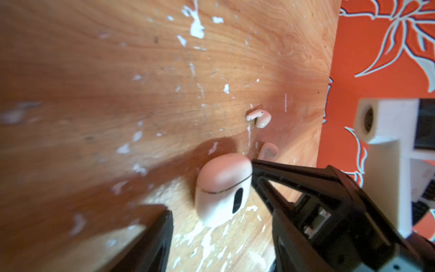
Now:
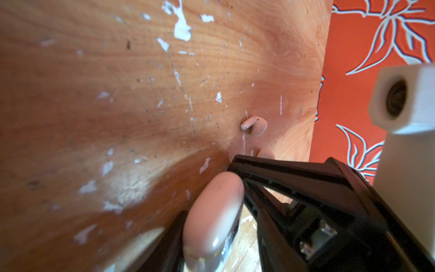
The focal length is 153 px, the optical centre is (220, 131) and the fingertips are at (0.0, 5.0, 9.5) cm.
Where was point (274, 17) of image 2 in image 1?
[278, 20]
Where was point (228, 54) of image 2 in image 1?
[235, 51]
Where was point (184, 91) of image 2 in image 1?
[197, 80]
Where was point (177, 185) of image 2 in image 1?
[189, 161]
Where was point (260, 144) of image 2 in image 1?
[265, 137]
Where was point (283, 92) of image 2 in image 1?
[287, 90]
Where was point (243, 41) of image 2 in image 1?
[249, 41]
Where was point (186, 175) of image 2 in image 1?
[197, 154]
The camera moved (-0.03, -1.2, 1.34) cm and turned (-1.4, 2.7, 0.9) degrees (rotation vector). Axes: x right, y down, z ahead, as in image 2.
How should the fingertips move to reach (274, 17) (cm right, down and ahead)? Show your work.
Same point in image 1: (278, 20)
Lens distortion: small
Without the rotation = (278, 20) rotated by (1.4, -2.7, -0.9) degrees = (269, 15)
Shift in x = 269 − 274 = -5 px, too small to triangulate
Estimated depth ≈ 15.1 cm
Right of the camera ≈ 5.3 cm
Down from the camera ≈ -10.6 cm
Offset = (right, down, depth) − fingertips = (5.3, -10.6, 15.1) − (0.0, 5.0, 9.5) = (5.3, -15.6, 5.6) cm
If I closed now, would that point be between the fingertips? no
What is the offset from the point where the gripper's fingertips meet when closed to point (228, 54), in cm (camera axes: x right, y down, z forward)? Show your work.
Same point in image 1: (235, 51)
Lens distortion: small
Without the rotation = (235, 51) rotated by (1.4, -2.7, -0.9) degrees = (227, 46)
Shift in y = 46 − 54 = -8 px, too small to triangulate
Estimated depth ≈ 10.5 cm
Right of the camera ≈ 0.6 cm
Down from the camera ≈ -4.9 cm
Offset = (right, down, depth) − fingertips = (0.6, -4.9, 10.5) − (0.0, 5.0, 9.5) = (0.6, -9.9, 1.0) cm
If I closed now, would that point be between the fingertips? no
